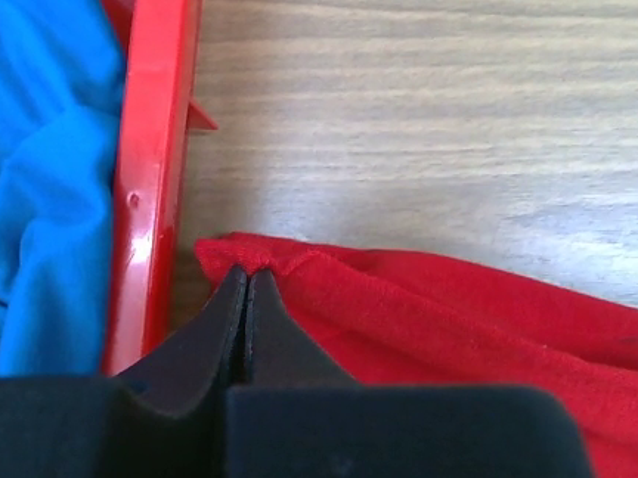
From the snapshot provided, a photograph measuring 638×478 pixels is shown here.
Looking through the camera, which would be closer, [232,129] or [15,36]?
[15,36]

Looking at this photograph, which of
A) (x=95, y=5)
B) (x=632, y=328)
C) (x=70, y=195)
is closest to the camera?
(x=70, y=195)

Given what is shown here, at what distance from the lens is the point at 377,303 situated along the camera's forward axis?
0.679 ft

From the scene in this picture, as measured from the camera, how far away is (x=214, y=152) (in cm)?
21.8

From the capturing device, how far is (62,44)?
151 millimetres

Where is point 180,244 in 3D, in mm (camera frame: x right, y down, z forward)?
(-53, 2, 217)

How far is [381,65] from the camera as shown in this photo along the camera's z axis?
216 millimetres

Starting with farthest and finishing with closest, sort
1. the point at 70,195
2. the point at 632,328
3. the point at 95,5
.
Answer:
1. the point at 632,328
2. the point at 95,5
3. the point at 70,195

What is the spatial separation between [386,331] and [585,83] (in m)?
0.12

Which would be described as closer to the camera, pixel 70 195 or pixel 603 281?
pixel 70 195

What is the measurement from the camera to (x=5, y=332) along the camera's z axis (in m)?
0.12

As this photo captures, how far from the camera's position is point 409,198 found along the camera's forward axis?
0.21m

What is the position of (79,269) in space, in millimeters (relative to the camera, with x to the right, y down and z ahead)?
(-54, 7, 127)

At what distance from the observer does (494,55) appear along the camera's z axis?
0.703 feet

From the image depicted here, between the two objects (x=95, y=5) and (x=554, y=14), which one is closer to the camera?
(x=95, y=5)

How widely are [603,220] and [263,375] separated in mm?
171

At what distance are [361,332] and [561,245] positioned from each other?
0.08 metres

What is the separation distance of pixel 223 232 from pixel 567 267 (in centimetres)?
12.4

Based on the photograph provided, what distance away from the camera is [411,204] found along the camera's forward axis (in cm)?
21.4

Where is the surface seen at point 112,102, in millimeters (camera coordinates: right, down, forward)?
(-58, -38, 157)

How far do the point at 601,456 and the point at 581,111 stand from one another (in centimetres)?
12.1

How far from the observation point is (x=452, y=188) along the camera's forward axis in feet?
0.70

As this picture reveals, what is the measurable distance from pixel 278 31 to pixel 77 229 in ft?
0.41
